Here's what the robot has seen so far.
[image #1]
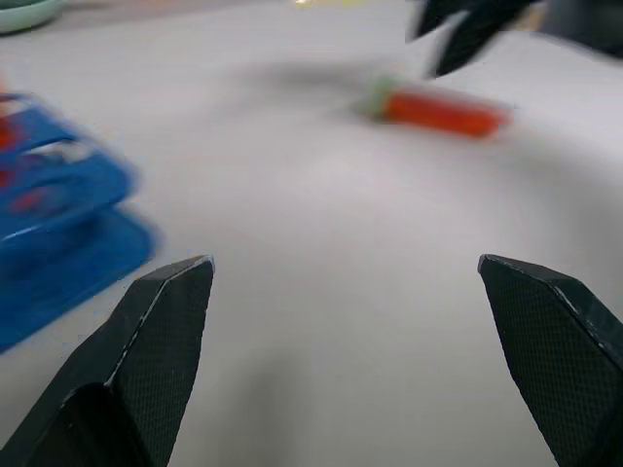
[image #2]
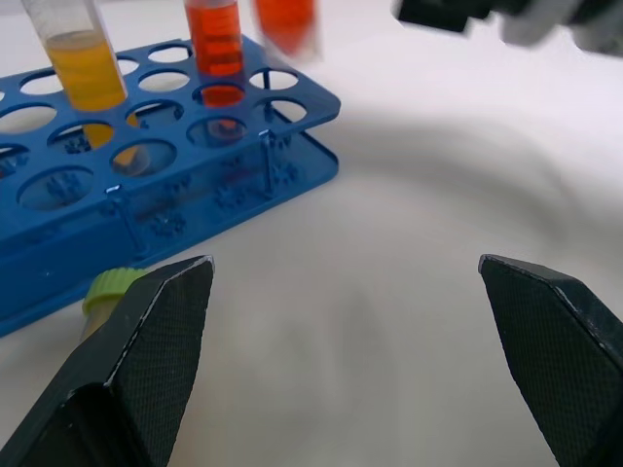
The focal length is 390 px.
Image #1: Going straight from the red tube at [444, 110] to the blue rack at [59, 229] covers 282 mm.
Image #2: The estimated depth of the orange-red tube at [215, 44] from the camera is 212 mm.
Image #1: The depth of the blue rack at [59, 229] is 156 mm.
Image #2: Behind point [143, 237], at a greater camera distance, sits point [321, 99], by 34 mm.
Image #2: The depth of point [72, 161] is 164 mm.
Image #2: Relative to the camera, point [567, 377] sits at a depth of 67 mm.
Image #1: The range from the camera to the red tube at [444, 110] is 314 mm.
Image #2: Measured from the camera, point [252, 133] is 183 mm away.
